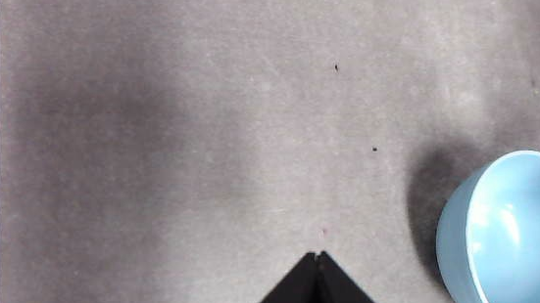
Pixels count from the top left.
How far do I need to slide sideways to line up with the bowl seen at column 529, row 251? 14.9 centimeters to the right
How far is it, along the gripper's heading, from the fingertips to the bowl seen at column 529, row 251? around 17.3 centimeters
